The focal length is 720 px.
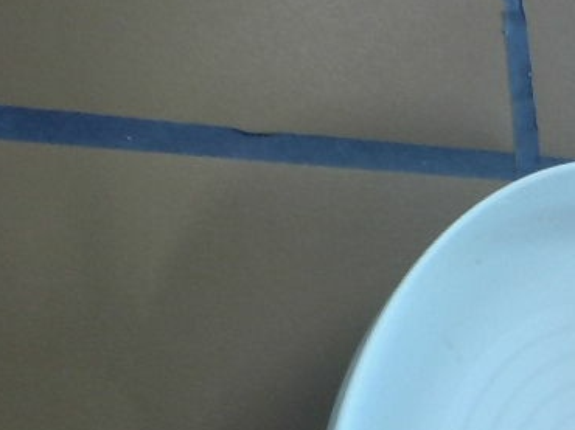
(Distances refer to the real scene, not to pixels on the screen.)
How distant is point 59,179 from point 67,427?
0.064 meters

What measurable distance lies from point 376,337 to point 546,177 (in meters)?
0.062

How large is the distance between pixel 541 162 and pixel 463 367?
8.7 centimetres

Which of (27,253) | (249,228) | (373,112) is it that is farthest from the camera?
(373,112)

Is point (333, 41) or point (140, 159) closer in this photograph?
point (140, 159)

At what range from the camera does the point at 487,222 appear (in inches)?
7.51

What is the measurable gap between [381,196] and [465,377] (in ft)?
0.195

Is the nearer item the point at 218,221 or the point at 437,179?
the point at 218,221

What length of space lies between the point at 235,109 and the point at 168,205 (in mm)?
36

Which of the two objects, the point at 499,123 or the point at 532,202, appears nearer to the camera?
the point at 532,202

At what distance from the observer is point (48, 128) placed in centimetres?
19.3

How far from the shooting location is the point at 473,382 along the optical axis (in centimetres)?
19.5

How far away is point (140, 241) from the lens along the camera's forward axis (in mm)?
196

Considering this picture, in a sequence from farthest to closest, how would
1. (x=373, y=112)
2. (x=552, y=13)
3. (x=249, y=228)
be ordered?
(x=552, y=13)
(x=373, y=112)
(x=249, y=228)

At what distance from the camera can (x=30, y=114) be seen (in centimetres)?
19.2

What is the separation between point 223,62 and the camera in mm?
214

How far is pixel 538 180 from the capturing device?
19.2 centimetres

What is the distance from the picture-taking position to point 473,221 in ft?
0.613

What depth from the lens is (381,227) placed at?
22.2 cm

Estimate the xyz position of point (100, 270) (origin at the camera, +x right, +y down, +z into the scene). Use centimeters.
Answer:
(-5.0, 1.5, 19.2)

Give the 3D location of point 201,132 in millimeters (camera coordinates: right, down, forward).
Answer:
(-25, -24, 208)

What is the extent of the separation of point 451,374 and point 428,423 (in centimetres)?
1.4

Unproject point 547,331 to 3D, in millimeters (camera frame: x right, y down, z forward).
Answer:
(72, 32, 205)
